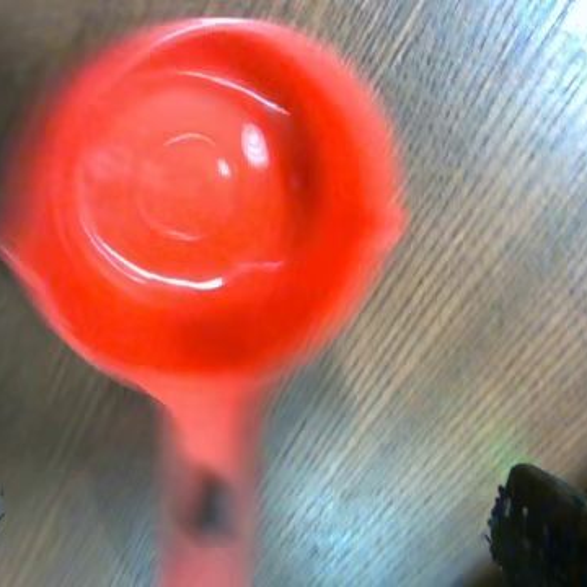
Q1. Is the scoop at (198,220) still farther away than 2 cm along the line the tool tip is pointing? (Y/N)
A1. Y.

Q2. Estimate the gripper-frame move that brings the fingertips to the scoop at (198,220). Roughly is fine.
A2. The fingertips will meet the scoop at (198,220) after a gripper-frame move of 1 cm to the left, 4 cm up and 4 cm forward.

